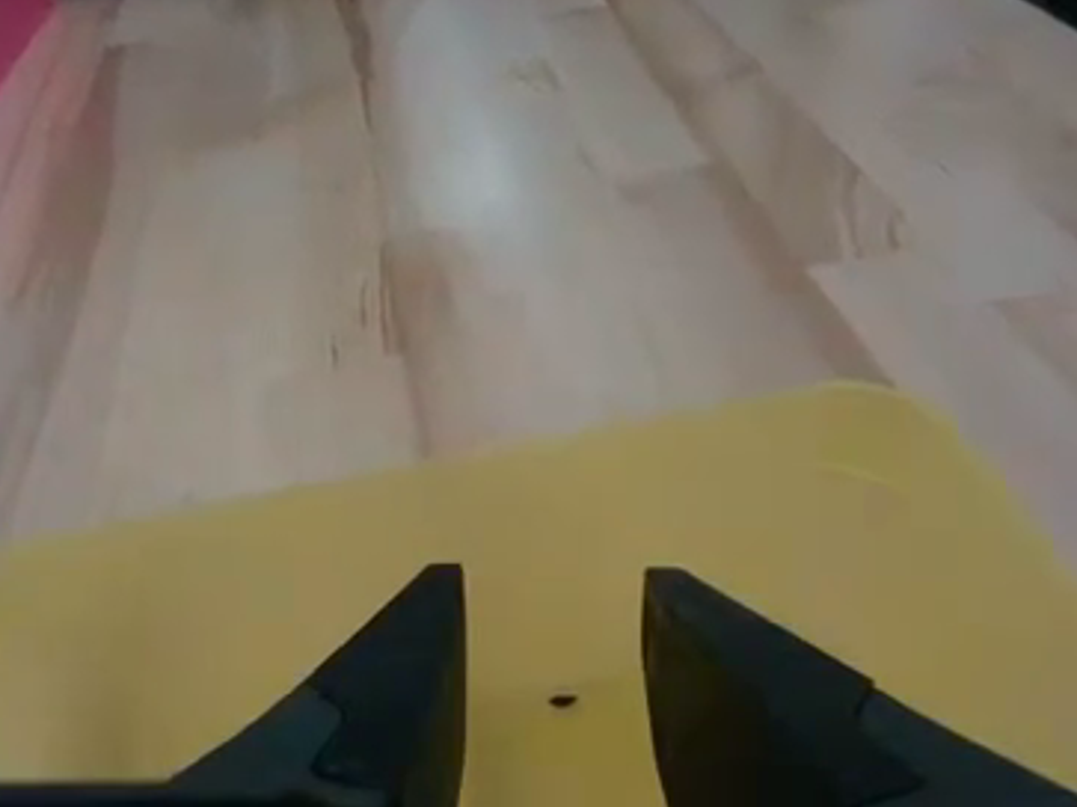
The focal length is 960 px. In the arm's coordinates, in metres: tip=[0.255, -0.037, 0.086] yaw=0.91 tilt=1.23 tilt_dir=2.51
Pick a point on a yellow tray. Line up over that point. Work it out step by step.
Yellow tray: at (90, 651)
Going straight down, the gripper lands: below the image
Offset right in the image ~ -0.088 m
Offset up in the image ~ 0.042 m
Image right, in the arm's axes = (cos(yaw), sin(yaw)) = (cos(0.91), sin(0.91)) = (0.614, 0.790)
Image up, in the arm's axes = (-sin(yaw), cos(yaw)) = (-0.790, 0.614)
Move = offset right * image right + offset up * image up = -0.088 * (0.614, 0.790) + 0.042 * (-0.790, 0.614) = (-0.087, -0.044) m
Goal = tip + move = (0.255, -0.037) + (-0.087, -0.044) = (0.168, -0.081) m
Distance to move = sqrt((-0.087)**2 + (-0.044)**2) = 0.097 m
Lined up to begin with (within 0.02 m)? 0.097 >= 0.02, so no
